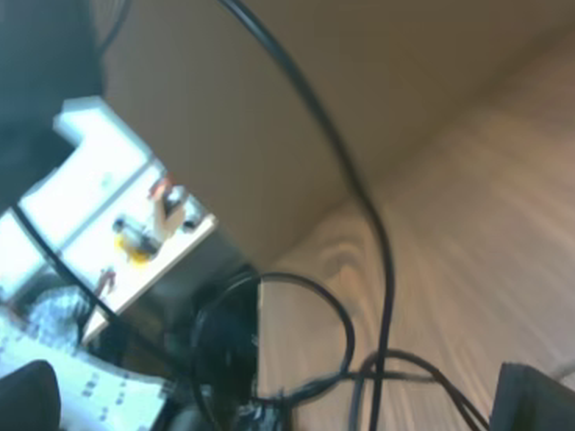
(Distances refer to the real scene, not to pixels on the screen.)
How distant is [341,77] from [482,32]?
9.94 inches

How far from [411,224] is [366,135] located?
0.823 feet

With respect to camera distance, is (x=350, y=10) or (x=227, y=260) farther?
(x=227, y=260)

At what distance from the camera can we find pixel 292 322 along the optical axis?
2.554 ft

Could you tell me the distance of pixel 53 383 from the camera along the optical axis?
0.307ft

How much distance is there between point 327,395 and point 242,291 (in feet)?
5.69

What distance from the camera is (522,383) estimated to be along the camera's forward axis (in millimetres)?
87

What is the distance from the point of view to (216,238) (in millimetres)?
2254

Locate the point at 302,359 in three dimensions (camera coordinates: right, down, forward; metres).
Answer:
(0.020, 0.193, 0.683)

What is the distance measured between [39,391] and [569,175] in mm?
604

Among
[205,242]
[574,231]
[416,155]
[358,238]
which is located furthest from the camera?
[205,242]

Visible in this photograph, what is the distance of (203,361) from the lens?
2231mm

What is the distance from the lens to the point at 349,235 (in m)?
0.85

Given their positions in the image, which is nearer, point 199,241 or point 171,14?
point 171,14

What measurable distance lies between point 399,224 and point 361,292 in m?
0.13

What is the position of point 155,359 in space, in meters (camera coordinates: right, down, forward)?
(-0.643, 0.704, 2.482)

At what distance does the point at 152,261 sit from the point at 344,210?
55.69 inches

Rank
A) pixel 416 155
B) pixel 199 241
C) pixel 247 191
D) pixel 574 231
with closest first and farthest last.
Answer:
pixel 574 231 < pixel 416 155 < pixel 247 191 < pixel 199 241

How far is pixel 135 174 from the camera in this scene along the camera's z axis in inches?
99.08

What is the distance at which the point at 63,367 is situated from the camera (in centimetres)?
46.1

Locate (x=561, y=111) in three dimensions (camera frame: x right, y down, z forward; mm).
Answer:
(363, -137, 665)

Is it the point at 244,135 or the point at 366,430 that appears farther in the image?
the point at 244,135

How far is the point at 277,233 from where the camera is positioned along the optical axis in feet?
3.25
